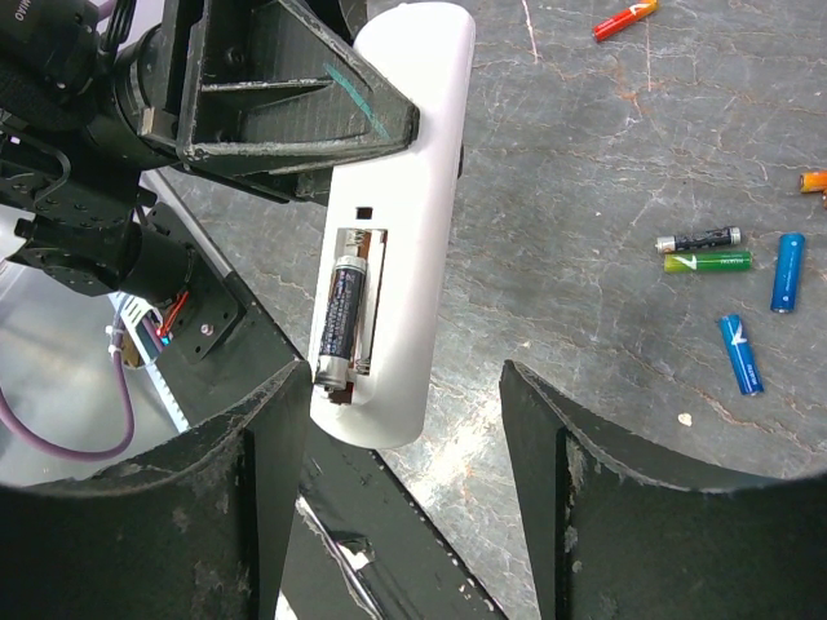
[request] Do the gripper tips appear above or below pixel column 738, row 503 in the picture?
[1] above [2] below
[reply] 1
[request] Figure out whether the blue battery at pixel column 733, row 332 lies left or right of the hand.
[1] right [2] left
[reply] 1
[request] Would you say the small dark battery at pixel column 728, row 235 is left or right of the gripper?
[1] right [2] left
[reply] 1
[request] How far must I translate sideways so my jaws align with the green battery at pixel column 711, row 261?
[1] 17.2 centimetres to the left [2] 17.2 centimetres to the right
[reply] 2
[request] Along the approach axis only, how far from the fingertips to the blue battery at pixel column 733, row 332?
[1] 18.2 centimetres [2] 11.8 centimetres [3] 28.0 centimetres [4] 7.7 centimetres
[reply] 4
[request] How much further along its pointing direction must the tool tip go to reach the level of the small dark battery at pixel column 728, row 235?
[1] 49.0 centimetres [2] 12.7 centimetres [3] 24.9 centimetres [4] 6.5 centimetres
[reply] 2
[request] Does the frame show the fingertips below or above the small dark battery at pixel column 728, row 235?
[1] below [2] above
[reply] 1
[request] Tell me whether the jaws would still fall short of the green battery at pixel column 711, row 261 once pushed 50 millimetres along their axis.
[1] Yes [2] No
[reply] 1
